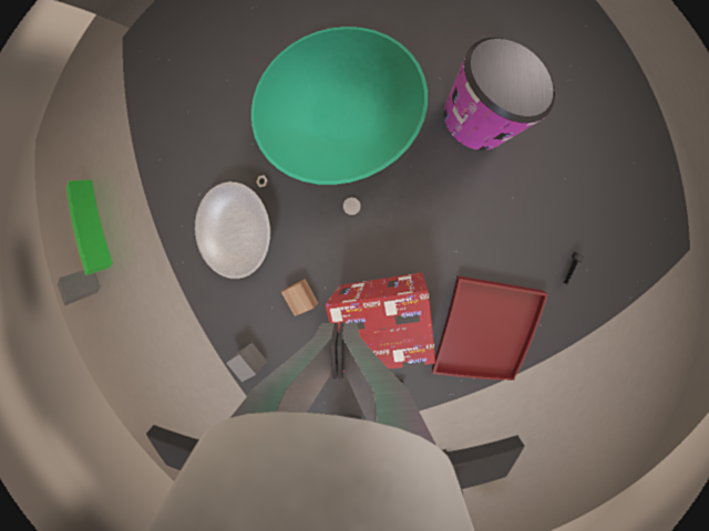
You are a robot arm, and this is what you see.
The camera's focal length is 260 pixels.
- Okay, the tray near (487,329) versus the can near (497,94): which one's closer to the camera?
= can
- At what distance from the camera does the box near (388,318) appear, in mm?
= 227
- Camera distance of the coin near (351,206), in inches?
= 11
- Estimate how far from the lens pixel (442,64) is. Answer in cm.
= 21
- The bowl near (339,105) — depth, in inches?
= 10
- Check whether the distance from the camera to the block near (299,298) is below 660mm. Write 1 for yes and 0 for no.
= 1
